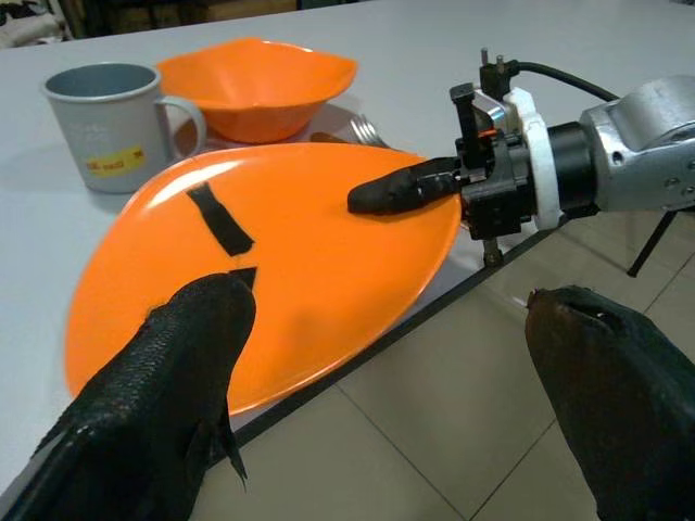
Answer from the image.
Operator: how much farther is the spot at pixel <328, 164> compared to the spot at pixel <591, 185>
A: 4.3 cm
B: 8.6 cm
Robot: B: 8.6 cm
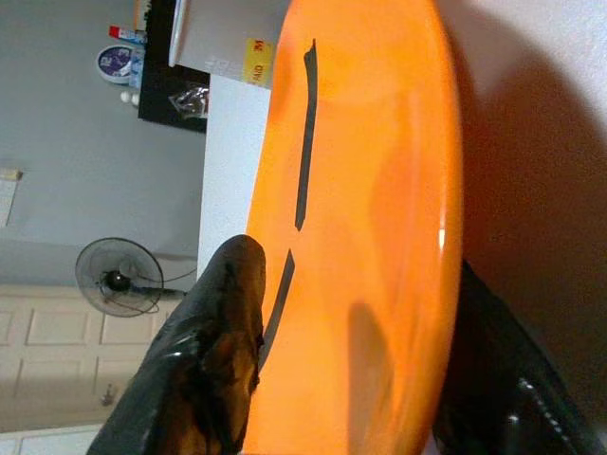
Operator: how much farther is the spot at pixel <393, 163> compared to the spot at pixel <438, 78>
A: 2.0 cm
B: 1.0 cm
Robot: A: 2.0 cm
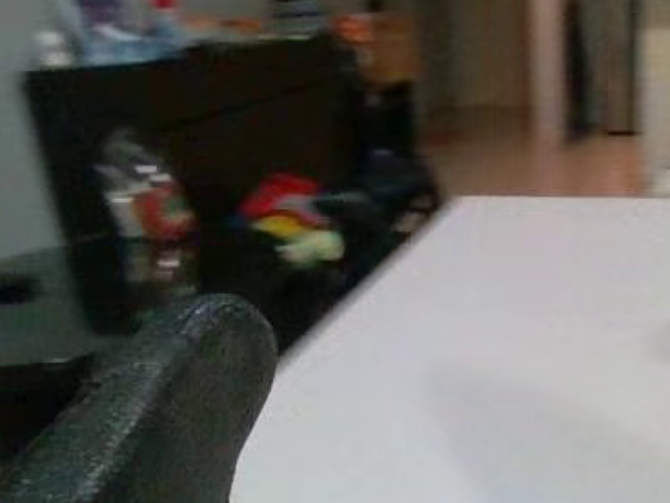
Operator: how much farther is the spot at pixel <417, 394> compared to the spot at pixel <95, 401>
A: 39.3 cm
B: 23.3 cm
Robot: A: 39.3 cm
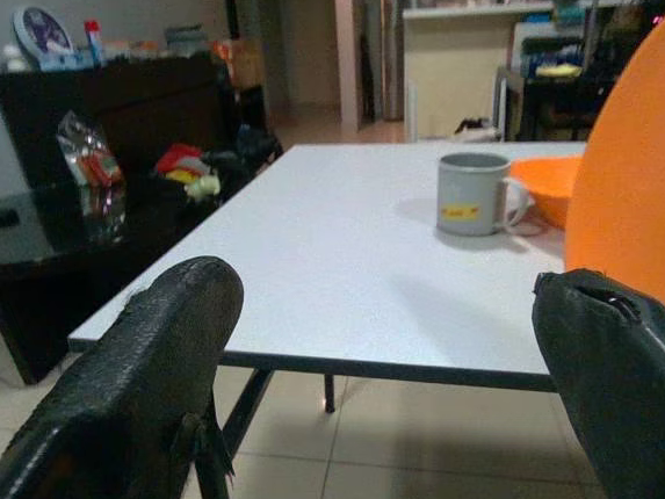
Operator: how much farther is the spot at pixel <402, 333> compared to the spot at pixel <111, 348>
A: 12.2 cm
B: 30.4 cm
C: 19.2 cm
Robot: B: 30.4 cm
